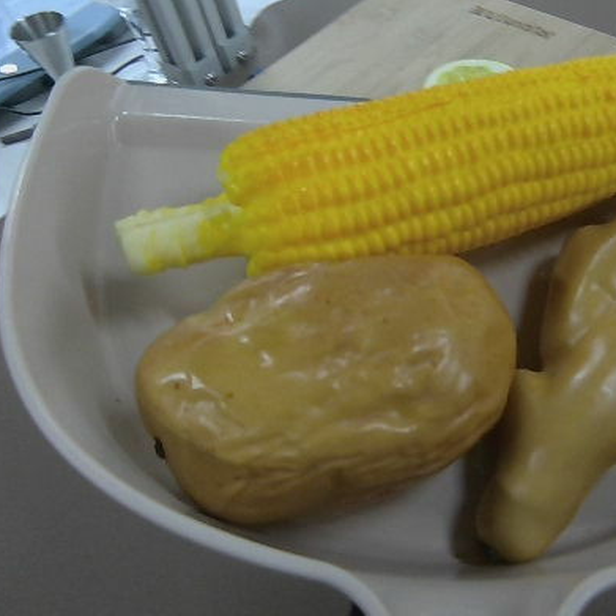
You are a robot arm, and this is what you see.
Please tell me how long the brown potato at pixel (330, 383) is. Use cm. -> approx. 8.4 cm
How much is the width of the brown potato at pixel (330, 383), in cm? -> approx. 5.4 cm
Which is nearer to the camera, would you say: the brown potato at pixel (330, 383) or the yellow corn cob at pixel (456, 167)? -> the brown potato
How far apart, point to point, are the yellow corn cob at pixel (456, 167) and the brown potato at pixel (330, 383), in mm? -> approx. 68 mm
